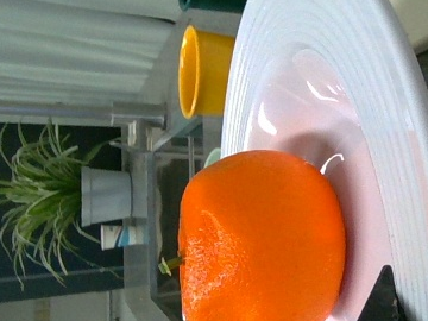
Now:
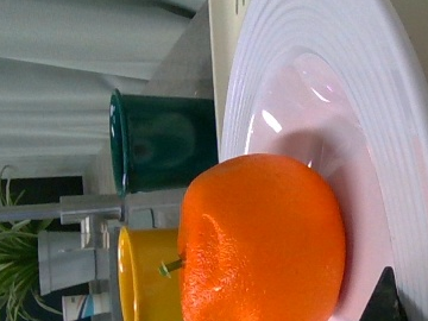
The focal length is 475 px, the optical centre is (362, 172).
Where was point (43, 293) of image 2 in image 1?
[84, 223]
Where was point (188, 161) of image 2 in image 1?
out of view
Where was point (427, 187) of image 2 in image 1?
moved
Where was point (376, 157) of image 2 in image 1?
moved
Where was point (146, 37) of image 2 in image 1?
out of view
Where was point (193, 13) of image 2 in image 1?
out of view
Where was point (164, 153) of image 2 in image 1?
out of view
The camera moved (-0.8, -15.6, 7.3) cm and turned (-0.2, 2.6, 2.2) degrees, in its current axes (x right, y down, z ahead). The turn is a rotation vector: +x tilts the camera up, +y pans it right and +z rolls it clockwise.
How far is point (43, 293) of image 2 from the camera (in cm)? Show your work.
Match in image 1: (84, 223)
Lens distortion: small
Without the rotation = (84, 223) rotated by (0.2, -2.6, -2.2) degrees = (57, 234)
Shift in y = 234 - 293 = -59 px
Pixels from centre = 234 - 172 = 62 px
Depth = (focal length * move down - pixels from centre * move ahead) / shift = (475 * (-15.6) - 62 * 7.3) / (-59) = (-7410 - 452.6) / (-59) = -7862.6 / (-59) = 133.3 cm
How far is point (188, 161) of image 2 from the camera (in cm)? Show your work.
Match in image 1: out of view, so can't triangulate
Estimated depth ~ 33.0 cm
